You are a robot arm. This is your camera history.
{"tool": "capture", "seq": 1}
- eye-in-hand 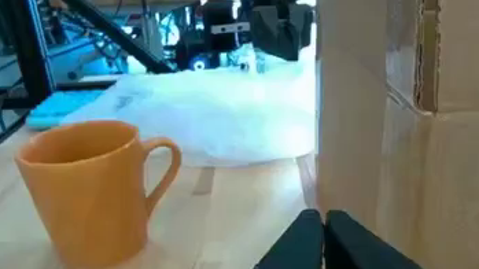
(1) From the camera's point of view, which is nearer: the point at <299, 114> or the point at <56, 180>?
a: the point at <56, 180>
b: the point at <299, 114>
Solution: a
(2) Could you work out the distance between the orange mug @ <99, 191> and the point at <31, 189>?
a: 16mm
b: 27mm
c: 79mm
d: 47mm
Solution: d
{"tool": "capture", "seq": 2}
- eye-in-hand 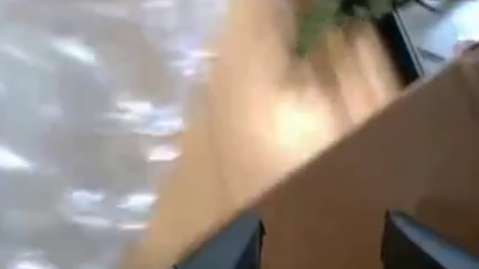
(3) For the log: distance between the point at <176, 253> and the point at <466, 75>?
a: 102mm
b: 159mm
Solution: b
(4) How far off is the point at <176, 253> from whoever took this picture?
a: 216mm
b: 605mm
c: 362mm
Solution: a
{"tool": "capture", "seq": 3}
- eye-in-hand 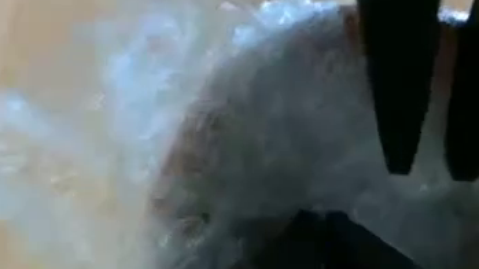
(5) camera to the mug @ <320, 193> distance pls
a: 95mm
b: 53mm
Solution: a
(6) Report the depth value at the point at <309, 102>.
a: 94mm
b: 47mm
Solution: a
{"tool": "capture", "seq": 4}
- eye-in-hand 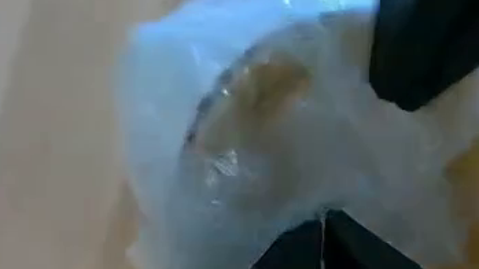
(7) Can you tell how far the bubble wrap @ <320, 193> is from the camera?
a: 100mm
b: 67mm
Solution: a
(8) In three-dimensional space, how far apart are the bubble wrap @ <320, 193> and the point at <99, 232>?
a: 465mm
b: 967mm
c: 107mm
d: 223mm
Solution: c
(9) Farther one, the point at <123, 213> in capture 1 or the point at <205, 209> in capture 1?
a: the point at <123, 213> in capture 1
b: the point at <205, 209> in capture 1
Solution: b
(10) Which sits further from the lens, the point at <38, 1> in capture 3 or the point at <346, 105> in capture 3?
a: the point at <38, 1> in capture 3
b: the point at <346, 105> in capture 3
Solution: a
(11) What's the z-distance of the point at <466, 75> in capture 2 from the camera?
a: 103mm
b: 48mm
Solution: a
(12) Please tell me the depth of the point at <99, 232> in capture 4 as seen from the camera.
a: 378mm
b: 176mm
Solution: b
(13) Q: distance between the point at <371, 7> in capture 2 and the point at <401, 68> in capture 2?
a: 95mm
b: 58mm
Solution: a
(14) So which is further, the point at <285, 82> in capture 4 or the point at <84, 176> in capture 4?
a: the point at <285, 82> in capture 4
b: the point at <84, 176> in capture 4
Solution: b
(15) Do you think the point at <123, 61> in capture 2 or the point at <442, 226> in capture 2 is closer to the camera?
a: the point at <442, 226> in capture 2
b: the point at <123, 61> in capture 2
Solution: a
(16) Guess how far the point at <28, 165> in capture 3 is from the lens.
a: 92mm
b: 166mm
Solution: b
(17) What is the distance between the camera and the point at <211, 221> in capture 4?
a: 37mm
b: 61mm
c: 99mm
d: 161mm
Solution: c
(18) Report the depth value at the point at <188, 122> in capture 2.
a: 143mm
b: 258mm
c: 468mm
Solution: b
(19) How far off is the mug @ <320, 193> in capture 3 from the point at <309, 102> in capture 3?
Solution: 20mm
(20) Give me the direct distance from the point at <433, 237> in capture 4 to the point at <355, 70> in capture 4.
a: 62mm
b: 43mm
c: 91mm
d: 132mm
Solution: b
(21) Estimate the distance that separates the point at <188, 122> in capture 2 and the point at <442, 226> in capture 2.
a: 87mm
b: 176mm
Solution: b
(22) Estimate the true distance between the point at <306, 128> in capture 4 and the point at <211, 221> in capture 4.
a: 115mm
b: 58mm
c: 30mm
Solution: c
